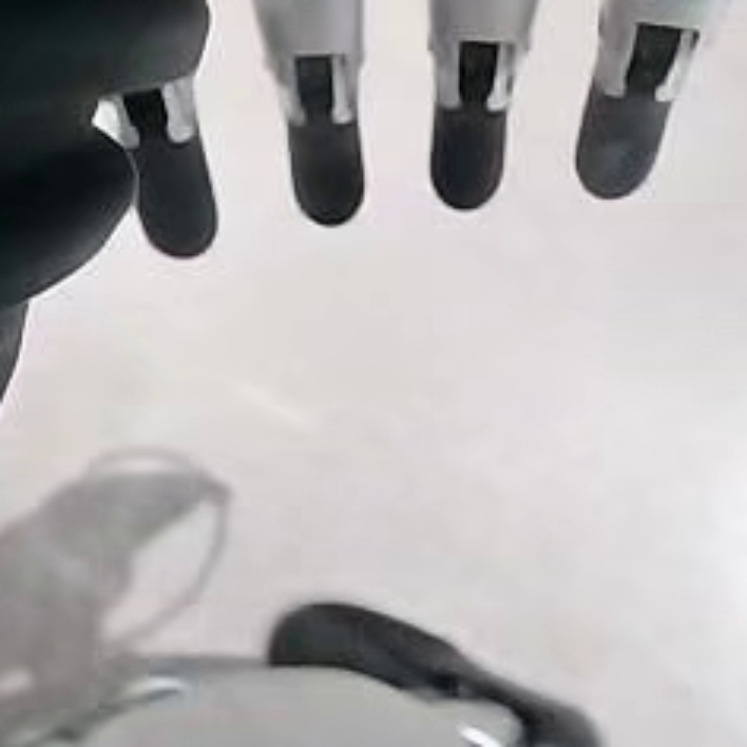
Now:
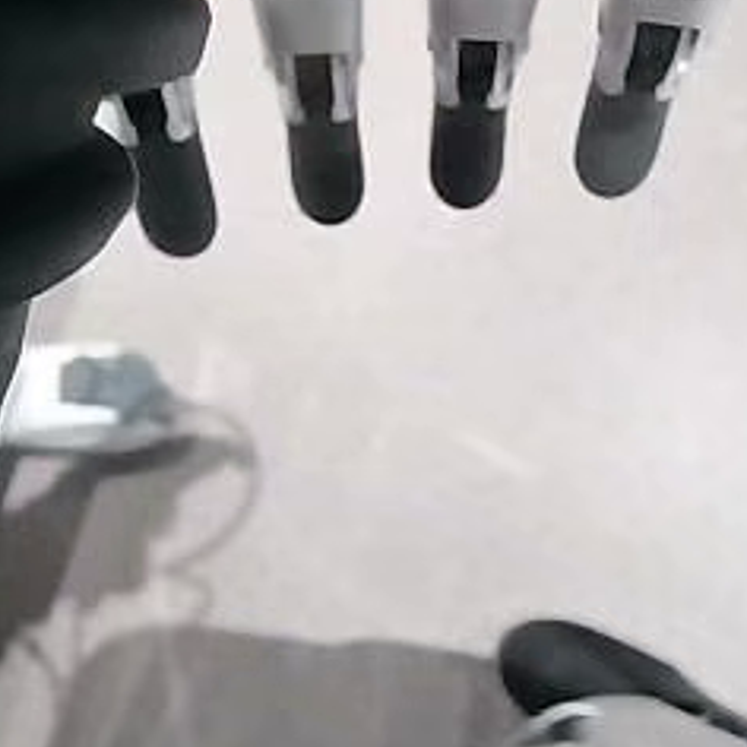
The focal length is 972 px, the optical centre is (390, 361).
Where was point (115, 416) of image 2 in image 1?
out of view
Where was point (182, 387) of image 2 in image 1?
out of view
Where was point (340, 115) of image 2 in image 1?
on the gripper
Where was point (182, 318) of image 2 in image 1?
out of view
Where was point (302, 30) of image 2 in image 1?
on the gripper
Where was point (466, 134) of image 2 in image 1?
on the gripper
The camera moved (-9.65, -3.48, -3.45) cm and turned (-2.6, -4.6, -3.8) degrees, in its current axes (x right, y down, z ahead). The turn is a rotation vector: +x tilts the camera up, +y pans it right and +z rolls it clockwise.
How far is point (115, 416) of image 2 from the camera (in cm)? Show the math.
Same point in image 1: out of view, so can't triangulate
Estimated depth: about 71.8 cm
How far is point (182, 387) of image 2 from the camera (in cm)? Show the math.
Same point in image 1: out of view, so can't triangulate
Estimated depth: about 72.2 cm
